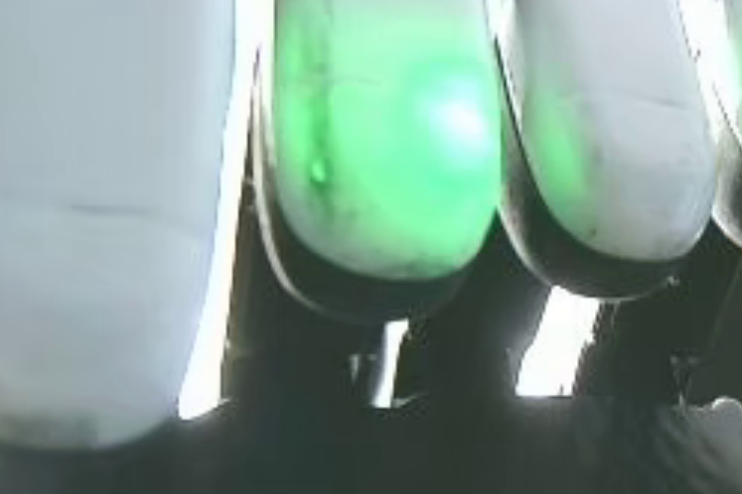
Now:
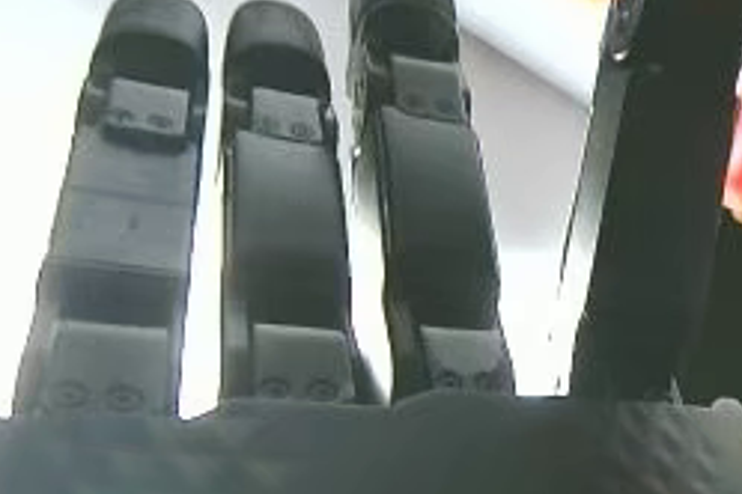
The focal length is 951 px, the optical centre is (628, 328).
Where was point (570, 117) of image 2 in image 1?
out of view
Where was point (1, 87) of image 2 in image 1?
out of view
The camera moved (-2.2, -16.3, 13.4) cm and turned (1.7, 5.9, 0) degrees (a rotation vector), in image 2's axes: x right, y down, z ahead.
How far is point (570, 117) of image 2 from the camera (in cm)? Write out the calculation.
Match in image 1: out of view, so can't triangulate
Depth: about 45.9 cm
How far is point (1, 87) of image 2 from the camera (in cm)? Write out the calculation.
Match in image 1: out of view, so can't triangulate
Depth: about 27.4 cm
